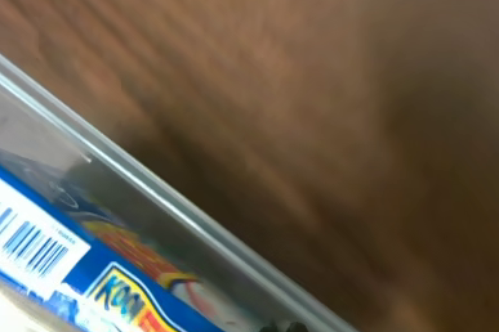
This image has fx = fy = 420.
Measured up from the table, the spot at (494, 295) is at 0.000 m.
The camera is 0.238 m above the table.
